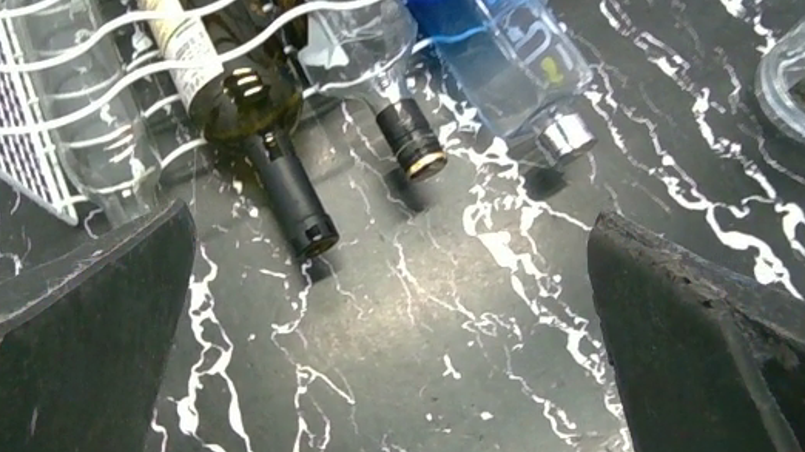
Input: Should you shift left or right to be lined up with the dark wine bottle at (210, 59)?
Output: Left, that's it.
Input: remaining TCP advance to the dark wine bottle at (210, 59)? Roughly is fine.
Output: I'd say 8 inches.
